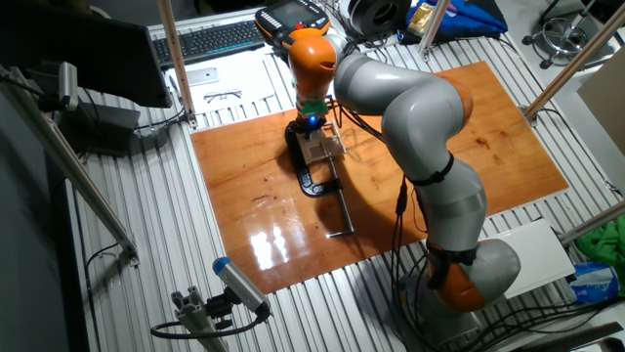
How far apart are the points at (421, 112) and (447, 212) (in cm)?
22.4
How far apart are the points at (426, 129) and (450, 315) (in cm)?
41.7
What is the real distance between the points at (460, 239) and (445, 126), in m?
0.24
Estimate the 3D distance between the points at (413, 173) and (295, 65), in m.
0.45
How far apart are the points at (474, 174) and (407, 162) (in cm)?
15.1
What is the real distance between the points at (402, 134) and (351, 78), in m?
0.22
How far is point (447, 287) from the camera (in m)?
0.95
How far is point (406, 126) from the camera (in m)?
0.87
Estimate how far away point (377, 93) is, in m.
1.00
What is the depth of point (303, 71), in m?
1.16
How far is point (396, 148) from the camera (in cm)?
90.0
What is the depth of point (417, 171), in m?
0.92
